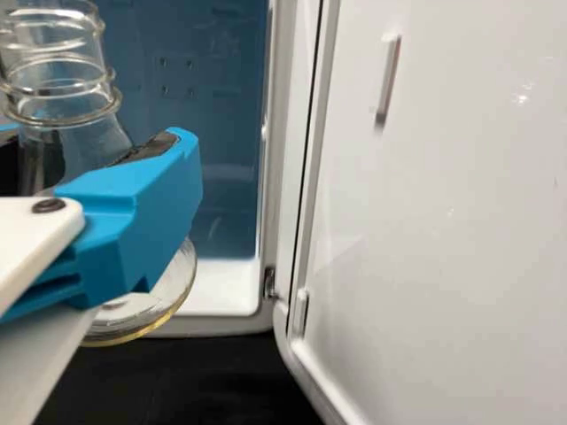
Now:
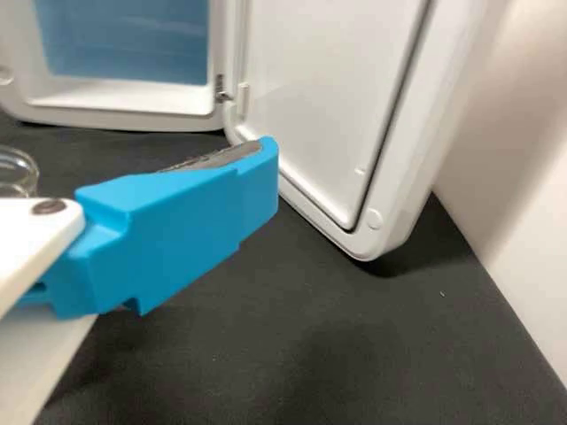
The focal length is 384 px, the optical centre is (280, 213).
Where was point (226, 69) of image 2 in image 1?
[280, 264]
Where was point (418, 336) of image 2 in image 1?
out of view
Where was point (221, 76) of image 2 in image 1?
[271, 268]
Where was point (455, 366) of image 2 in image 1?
out of view
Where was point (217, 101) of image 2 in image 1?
[265, 297]
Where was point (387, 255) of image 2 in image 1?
out of view
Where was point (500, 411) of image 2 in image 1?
out of view
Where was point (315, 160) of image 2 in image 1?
out of view
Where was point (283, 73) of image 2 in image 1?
[370, 308]
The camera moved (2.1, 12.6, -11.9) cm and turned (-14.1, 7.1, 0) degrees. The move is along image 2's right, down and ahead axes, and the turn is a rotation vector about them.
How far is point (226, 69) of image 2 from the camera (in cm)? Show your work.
Same point in image 1: (280, 264)
Lens distortion: small
Without the rotation = (280, 264) rotated by (14.1, -7.1, 0) degrees = (232, 169)
Shift in y = 169 - 69 = 100 px
Pixels from centre = 169 - 213 = -44 px
Depth = (focal length * move down - pixels from centre * move ahead) / shift = (384 * 12.6 - (-44) * (-11.9)) / 100 = (4838.4 - 523.6) / 100 = 4314.8 / 100 = 43.1 cm
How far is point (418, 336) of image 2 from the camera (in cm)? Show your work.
Same point in image 1: out of view, so can't triangulate
Depth: about 30.3 cm
